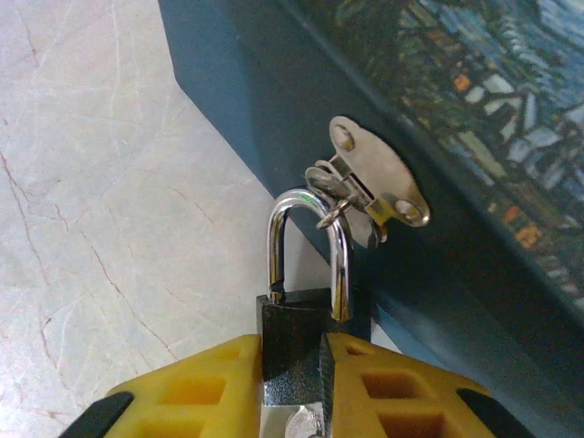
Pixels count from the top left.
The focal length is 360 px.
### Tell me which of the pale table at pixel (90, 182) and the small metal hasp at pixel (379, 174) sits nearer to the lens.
The small metal hasp.

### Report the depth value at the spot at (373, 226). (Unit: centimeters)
Approximately 7.0 cm.

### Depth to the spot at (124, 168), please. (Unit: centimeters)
Approximately 11.8 cm.

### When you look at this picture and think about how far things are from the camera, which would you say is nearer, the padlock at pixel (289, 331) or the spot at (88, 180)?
The padlock at pixel (289, 331).

